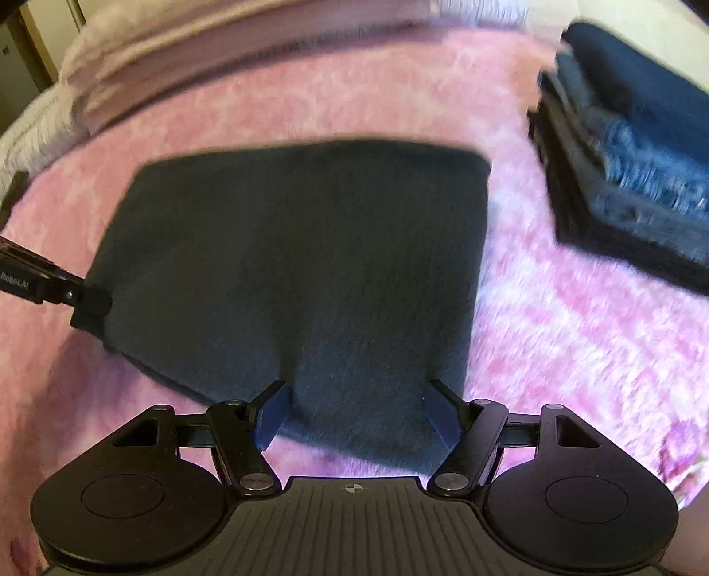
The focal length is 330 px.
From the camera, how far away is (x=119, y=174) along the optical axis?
356 millimetres

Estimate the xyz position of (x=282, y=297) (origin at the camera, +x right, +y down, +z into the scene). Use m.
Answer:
(-0.033, -0.006, 0.164)

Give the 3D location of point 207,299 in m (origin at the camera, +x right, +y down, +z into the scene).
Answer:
(-0.078, -0.006, 0.173)

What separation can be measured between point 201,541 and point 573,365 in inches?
9.00

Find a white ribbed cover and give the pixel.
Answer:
[31, 132]

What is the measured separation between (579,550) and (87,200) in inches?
21.50

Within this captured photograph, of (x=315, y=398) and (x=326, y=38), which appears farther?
(x=326, y=38)

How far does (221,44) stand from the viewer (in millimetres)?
412

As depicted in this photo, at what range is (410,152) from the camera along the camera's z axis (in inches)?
7.46

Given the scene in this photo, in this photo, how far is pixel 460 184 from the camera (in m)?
0.180

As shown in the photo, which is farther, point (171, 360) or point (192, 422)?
point (171, 360)

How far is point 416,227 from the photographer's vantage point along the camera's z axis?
0.558 feet

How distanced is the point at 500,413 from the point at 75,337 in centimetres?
34.7

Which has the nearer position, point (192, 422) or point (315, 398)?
point (192, 422)

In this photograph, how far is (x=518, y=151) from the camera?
294mm

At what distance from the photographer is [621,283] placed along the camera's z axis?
21.0 centimetres

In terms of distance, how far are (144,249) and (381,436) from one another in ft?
0.681

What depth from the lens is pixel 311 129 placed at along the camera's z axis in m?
0.340
